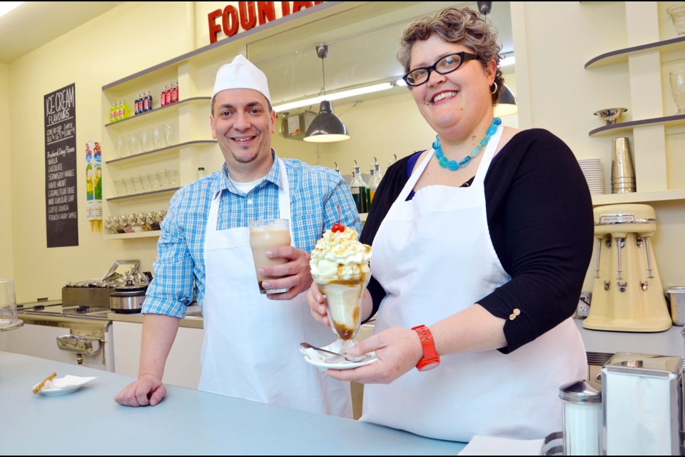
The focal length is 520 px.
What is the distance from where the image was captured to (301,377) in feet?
5.57

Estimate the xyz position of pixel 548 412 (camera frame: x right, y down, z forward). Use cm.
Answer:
(43, 38, 109)

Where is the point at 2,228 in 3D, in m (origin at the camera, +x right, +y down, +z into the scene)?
(-3.96, 0.00, 6.08)

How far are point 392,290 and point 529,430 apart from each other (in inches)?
16.7

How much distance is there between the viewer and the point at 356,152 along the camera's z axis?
3805 mm

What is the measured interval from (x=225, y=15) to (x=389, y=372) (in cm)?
376

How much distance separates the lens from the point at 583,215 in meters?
1.01

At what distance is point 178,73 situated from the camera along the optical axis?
4.32 m

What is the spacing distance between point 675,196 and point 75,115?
5.22 meters

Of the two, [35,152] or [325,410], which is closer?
[325,410]

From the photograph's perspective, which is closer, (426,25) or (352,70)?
(426,25)

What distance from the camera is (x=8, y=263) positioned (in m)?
6.07

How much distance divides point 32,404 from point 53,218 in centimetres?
495

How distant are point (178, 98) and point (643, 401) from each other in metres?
4.20

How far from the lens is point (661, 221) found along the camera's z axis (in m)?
2.47

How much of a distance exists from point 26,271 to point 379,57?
4.81m

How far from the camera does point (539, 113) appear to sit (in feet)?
9.14

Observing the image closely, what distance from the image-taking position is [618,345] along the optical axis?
6.59 feet

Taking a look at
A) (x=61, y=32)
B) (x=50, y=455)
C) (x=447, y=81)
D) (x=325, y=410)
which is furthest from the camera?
(x=61, y=32)

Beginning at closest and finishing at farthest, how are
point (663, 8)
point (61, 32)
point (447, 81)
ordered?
point (447, 81)
point (663, 8)
point (61, 32)

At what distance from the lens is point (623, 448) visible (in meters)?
0.72

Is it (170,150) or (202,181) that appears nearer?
(202,181)

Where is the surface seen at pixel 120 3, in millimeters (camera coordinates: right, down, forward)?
(-2066, -2093, 4855)
